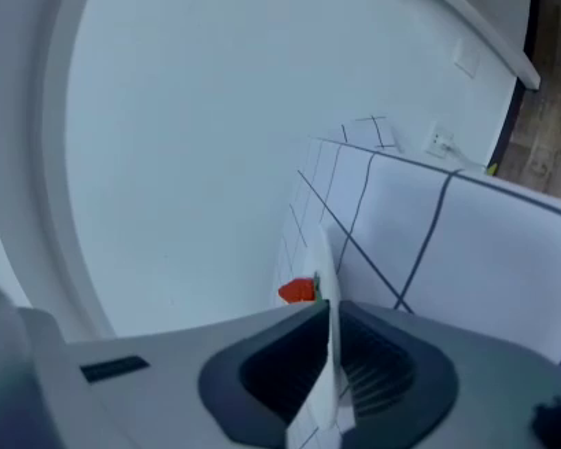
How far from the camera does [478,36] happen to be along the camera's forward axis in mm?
250

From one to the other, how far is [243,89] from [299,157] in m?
0.17

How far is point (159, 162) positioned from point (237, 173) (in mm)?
162

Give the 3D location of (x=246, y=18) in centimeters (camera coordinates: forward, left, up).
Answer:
(27.5, 8.6, 36.1)

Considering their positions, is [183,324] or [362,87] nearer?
[362,87]

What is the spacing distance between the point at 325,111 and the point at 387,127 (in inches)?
5.55

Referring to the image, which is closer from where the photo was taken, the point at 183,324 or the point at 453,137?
the point at 453,137

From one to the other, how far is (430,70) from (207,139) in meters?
0.52

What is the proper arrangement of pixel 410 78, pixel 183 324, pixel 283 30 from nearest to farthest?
pixel 283 30 → pixel 410 78 → pixel 183 324

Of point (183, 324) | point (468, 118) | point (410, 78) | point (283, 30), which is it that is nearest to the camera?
point (283, 30)

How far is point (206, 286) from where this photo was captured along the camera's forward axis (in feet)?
1.84

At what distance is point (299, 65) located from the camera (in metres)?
0.32

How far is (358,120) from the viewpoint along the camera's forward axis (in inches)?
14.73

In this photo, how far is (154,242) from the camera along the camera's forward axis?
48.7cm

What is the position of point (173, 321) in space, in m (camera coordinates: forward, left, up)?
(0.629, 0.342, -0.305)

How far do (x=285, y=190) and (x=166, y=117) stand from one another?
27.9cm

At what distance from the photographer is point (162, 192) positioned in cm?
43.0

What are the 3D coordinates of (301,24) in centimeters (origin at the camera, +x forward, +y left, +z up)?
(28.1, -1.6, 36.6)

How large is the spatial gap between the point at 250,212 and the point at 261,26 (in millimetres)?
370

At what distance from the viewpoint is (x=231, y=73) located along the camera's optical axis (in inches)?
12.85

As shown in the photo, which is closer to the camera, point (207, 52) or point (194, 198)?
point (207, 52)

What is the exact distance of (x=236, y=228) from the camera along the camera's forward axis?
482 millimetres

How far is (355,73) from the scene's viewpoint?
328 millimetres
